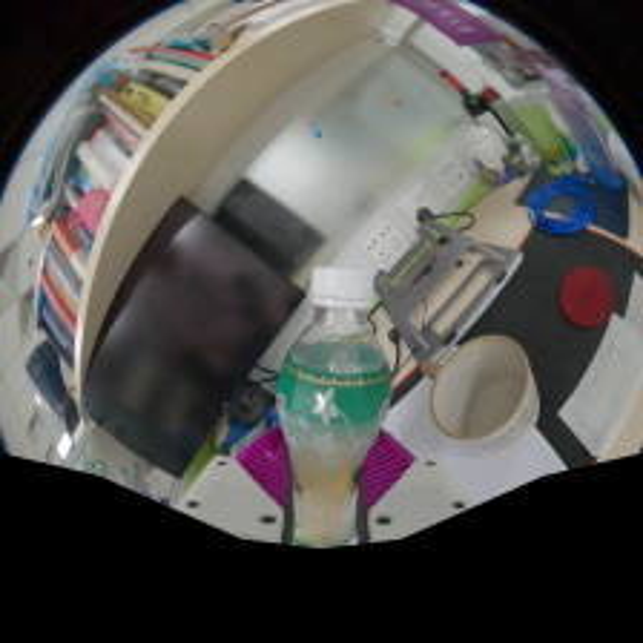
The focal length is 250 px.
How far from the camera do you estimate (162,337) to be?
15.95 inches

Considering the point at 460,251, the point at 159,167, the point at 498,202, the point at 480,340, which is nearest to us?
the point at 480,340

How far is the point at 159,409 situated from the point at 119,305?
229 mm

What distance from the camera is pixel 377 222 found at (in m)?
0.46

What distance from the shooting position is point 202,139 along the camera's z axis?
279 mm

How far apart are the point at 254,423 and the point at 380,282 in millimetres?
432

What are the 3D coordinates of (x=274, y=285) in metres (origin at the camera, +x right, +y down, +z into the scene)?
(-0.089, -0.064, 0.454)

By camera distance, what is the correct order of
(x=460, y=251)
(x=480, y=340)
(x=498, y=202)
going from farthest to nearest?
1. (x=498, y=202)
2. (x=460, y=251)
3. (x=480, y=340)

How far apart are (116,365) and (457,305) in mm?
642

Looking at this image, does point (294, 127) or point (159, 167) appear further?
point (294, 127)

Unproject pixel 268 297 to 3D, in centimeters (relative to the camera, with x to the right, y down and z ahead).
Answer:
(-10.0, -4.3, 45.5)

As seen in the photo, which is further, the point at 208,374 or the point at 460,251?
the point at 208,374

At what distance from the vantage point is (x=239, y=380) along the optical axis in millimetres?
471

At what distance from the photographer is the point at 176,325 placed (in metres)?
0.41

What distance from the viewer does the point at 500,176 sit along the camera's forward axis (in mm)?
340

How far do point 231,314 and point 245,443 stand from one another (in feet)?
0.97

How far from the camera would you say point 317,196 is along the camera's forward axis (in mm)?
460

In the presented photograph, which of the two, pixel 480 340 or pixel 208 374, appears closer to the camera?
pixel 480 340

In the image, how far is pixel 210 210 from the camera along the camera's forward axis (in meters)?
0.44

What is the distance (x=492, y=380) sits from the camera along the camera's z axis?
20.3 cm

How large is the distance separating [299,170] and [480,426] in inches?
19.96

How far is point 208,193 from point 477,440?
0.55m

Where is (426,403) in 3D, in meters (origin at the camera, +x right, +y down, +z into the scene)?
(0.130, 0.104, 0.285)
